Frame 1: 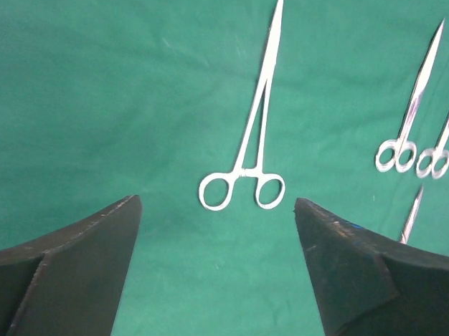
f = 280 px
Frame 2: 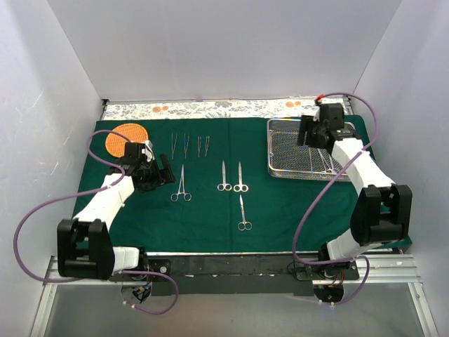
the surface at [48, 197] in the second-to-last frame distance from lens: 181 mm
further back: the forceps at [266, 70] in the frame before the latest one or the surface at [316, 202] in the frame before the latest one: the surface at [316, 202] in the frame before the latest one
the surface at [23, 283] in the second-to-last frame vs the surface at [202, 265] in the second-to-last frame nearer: the surface at [23, 283] in the second-to-last frame
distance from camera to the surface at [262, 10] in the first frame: 189 mm
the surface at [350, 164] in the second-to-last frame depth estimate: 266 mm
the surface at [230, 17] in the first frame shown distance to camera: 183 mm
